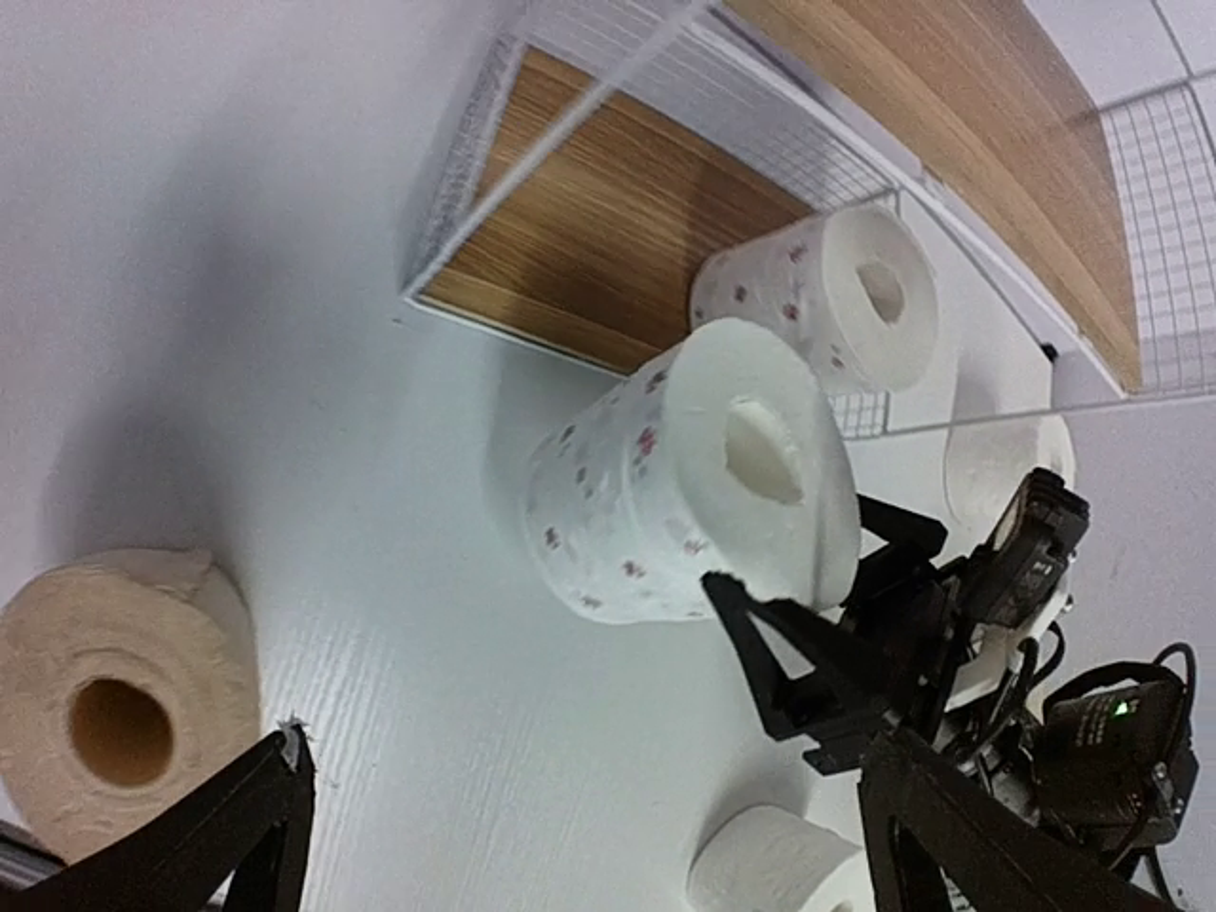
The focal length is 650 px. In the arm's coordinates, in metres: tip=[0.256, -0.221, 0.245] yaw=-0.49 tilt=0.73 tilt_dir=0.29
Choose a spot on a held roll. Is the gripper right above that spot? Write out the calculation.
Held roll: pixel (694, 477)
Going straight down, the gripper lands at: (329, 571)
Gap right in the picture ≈ 0.091 m
Gap up in the picture ≈ 0.048 m
Picture right, in the arm's axes = (cos(yaw), sin(yaw)) = (cos(-0.49), sin(-0.49)) = (0.882, -0.471)
Picture up, in the arm's axes = (-sin(yaw), cos(yaw)) = (0.471, 0.882)
Move = gap right × picture right + gap up × picture up = 0.091 × (0.882, -0.471) + 0.048 × (0.471, 0.882) = (0.103, -0.001) m
Goal = tip + move = (0.256, -0.221) + (0.103, -0.001) = (0.359, -0.222) m
Length of the move = √(0.103² + (-0.001)²) = 0.103 m
Lined up (within 0.02 m)? 0.103 ≥ 0.02, so no
